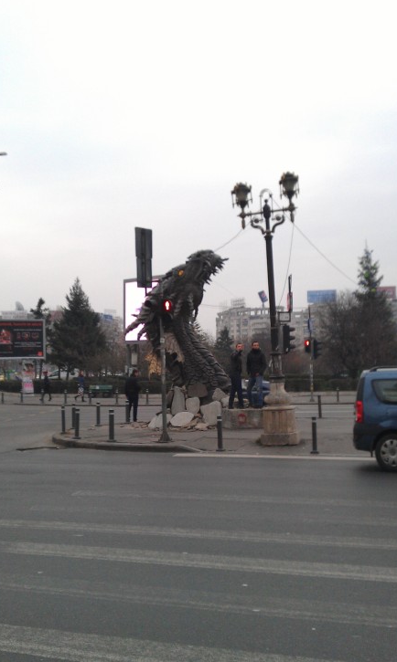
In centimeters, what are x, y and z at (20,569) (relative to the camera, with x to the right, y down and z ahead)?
(-159, 213, 583)

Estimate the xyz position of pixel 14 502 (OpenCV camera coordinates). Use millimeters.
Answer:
(-2497, 2331, 8855)

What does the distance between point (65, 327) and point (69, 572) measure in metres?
72.1

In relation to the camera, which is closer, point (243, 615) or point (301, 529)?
point (243, 615)

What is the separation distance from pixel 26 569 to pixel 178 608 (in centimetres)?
176

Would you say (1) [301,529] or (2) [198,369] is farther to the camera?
(2) [198,369]

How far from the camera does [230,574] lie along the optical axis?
5.52m

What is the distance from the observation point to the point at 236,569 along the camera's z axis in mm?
5678

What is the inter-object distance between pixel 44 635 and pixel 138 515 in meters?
3.49

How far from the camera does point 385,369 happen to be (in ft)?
38.0

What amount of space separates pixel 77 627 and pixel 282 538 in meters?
2.76

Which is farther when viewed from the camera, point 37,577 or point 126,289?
point 126,289

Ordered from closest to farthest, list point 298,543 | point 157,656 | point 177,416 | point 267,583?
point 157,656, point 267,583, point 298,543, point 177,416

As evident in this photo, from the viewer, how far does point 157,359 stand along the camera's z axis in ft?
63.7

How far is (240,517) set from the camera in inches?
301

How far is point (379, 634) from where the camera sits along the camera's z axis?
423cm

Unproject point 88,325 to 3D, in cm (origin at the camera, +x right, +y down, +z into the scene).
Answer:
(-1300, -64, 7711)

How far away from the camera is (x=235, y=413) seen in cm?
1755

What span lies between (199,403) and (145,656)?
15.3 m

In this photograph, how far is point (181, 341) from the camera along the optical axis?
1963 centimetres

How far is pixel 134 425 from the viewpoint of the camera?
2003 centimetres

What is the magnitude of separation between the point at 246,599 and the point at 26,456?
33.9 feet

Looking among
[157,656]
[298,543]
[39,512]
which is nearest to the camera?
[157,656]
